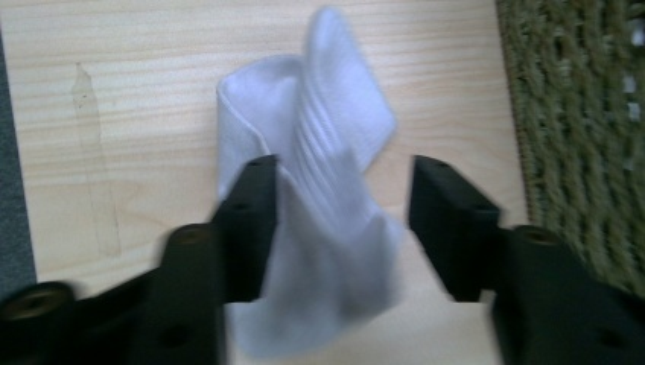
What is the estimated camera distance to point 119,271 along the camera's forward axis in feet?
0.50

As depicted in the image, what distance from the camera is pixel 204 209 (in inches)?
6.16

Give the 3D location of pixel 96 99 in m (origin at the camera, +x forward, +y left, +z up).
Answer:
(0.152, 0.105, 0.039)

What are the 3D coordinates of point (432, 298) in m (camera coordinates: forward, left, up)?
(0.169, -0.056, -0.060)

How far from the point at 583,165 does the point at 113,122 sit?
0.21 meters

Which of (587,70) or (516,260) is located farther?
(587,70)

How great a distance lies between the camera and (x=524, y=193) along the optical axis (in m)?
0.18

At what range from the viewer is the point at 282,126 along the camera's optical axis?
156 mm

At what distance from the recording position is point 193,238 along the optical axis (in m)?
0.07

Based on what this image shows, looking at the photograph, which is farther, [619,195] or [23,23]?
[23,23]

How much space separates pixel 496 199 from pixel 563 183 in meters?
0.03

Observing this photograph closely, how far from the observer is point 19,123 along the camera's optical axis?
14.8 cm

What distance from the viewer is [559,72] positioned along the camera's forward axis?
0.14m

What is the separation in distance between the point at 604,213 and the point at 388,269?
9.3cm

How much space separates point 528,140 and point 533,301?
13.7 cm

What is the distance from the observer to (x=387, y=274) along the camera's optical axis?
6.40 inches

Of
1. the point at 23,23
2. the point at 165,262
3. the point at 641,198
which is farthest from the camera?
the point at 23,23

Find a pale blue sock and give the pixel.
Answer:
[335, 137]
